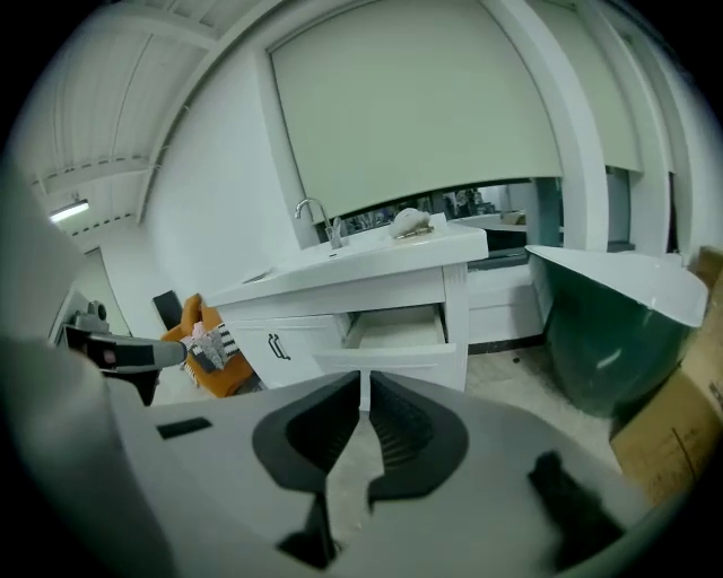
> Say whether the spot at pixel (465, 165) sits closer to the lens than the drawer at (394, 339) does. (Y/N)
N
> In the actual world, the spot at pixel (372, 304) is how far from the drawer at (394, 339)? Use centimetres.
15.2 centimetres
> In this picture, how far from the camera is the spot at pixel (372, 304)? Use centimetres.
41.3 centimetres
